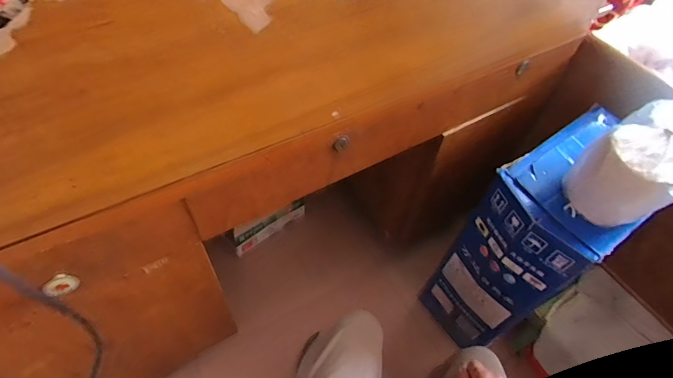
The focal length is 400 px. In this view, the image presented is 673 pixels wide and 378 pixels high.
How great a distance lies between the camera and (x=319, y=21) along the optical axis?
0.401m

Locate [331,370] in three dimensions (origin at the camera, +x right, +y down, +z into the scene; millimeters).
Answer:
(-8, 280, 622)

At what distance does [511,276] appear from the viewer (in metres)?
0.778

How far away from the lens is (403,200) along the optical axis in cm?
101.4

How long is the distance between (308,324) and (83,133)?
979mm

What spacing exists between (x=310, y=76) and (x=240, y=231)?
813mm

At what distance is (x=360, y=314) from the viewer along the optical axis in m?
0.719

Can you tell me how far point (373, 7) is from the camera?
0.420m

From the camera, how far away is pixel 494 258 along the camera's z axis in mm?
790

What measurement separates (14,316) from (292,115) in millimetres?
429

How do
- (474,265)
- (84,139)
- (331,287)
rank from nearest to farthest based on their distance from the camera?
1. (84,139)
2. (474,265)
3. (331,287)

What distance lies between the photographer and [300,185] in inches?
24.84

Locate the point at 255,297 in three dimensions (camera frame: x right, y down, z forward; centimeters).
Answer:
(-24.0, 32.0, 118.7)

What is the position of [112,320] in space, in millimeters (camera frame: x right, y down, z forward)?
(-351, 206, 631)

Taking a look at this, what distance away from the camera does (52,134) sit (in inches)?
13.59

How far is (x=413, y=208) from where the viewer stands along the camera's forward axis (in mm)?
1009

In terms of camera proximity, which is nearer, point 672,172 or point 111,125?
point 111,125

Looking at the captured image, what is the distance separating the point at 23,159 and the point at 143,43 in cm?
14.7

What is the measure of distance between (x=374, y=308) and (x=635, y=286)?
0.675m

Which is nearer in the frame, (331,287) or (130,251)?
(130,251)

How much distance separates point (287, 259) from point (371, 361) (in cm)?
61.6

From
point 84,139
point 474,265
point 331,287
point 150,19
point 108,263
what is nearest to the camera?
point 150,19
